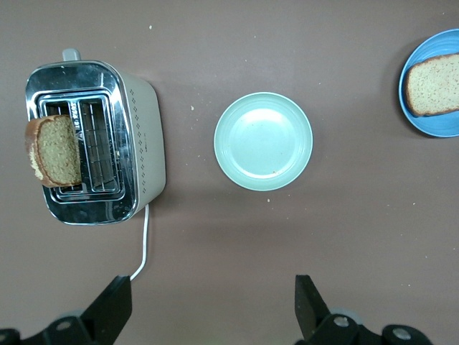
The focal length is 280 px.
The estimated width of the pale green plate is 0.199 m.
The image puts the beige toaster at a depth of 0.481 m.
